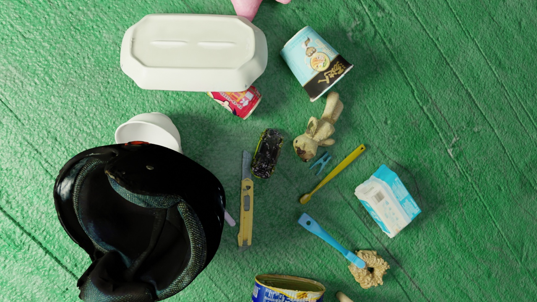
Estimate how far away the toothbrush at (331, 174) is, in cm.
82.2
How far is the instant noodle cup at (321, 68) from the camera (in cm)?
76.0
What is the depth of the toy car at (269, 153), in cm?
77.4
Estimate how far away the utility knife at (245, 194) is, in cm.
77.7
